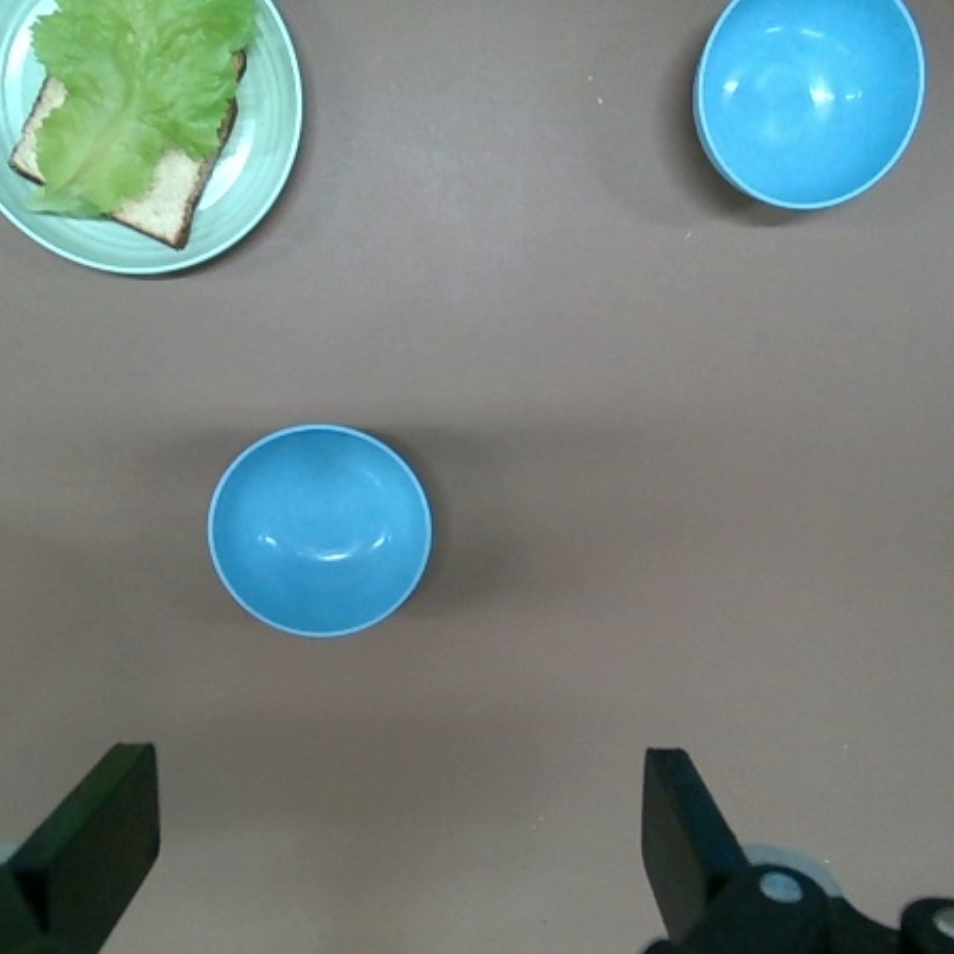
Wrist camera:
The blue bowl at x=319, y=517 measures 13.5 centimetres across.
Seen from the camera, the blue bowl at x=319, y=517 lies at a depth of 54.2 centimetres.
